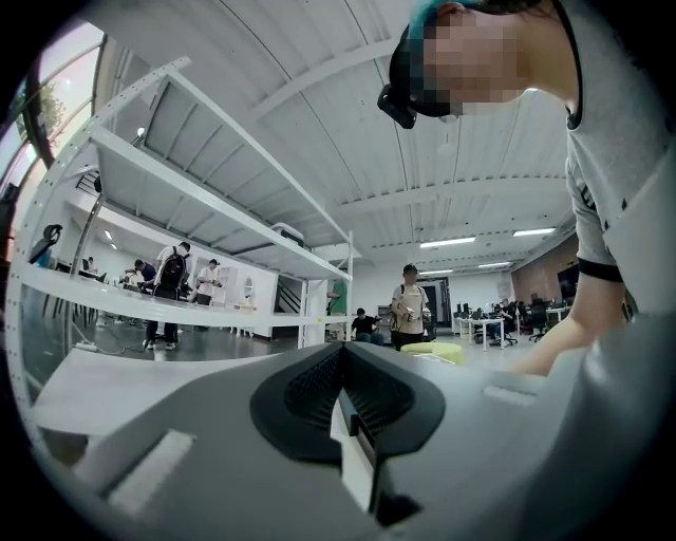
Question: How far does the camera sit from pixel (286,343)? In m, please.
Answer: It's roughly 3.168 m from the lens.

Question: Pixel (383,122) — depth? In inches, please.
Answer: It's 49.5 in away.

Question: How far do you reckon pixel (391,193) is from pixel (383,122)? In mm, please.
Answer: Looks like 1106 mm.

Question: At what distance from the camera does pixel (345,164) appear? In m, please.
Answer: Looks like 1.823 m.

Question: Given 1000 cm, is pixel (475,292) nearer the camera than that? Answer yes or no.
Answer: Yes

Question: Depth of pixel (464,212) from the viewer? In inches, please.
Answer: Its depth is about 95.6 in.

